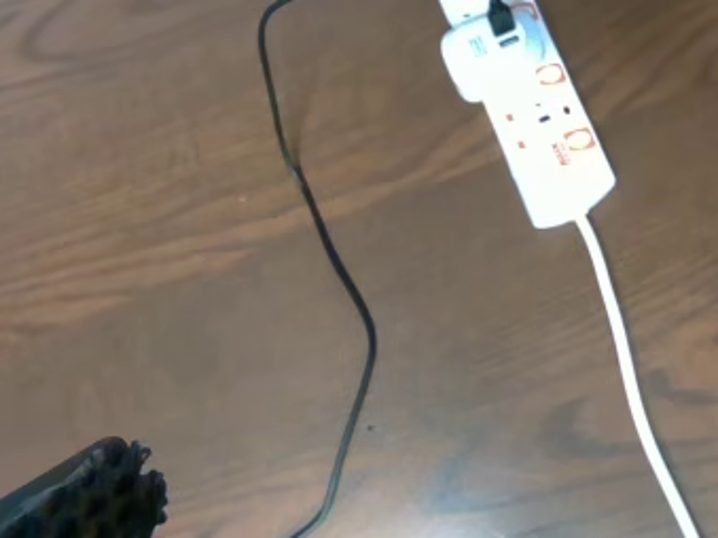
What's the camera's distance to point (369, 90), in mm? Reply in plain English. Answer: Maybe 538 mm.
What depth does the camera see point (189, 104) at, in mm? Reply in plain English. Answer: I'd say 578 mm.
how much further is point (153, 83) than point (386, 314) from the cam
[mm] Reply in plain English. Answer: Looks like 82 mm.
